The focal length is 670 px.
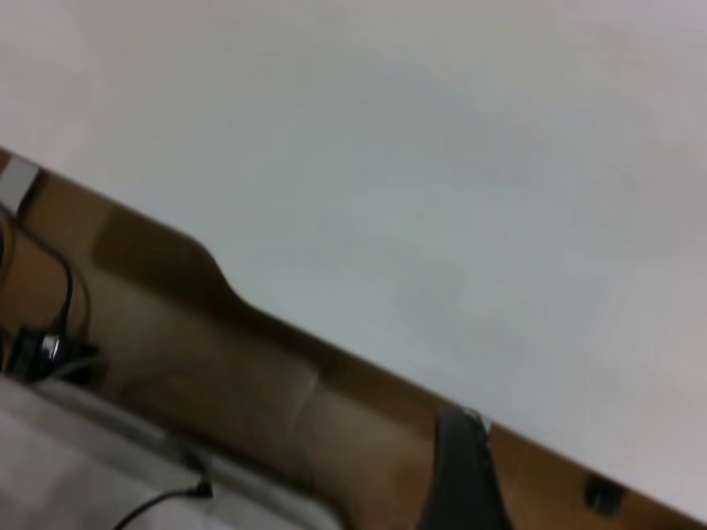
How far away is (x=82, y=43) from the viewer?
50.1 cm

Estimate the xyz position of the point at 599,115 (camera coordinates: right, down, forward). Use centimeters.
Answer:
(17.6, -10.9, 47.4)

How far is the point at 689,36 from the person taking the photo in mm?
480

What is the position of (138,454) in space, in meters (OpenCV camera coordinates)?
(-0.312, 0.275, 1.013)

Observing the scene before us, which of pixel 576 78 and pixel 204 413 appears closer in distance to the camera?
pixel 576 78

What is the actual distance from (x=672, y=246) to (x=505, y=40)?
7.29 inches

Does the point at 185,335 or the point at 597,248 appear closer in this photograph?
the point at 597,248

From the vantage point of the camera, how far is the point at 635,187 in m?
0.465

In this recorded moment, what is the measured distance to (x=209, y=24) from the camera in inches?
19.60

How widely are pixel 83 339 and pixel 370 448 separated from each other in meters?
0.550

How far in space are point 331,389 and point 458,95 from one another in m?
0.779

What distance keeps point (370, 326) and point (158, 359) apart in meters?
0.836

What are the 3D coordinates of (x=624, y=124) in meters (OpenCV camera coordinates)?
(0.193, -0.102, 0.473)

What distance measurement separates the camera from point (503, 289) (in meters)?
0.457

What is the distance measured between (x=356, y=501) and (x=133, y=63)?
86.6 centimetres

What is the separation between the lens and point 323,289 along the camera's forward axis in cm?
46.3

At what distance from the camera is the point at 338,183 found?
18.70 inches

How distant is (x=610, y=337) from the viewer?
1.473ft

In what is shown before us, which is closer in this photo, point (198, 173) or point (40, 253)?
point (198, 173)

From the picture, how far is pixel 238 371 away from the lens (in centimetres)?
119.1

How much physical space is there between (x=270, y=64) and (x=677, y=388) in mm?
357
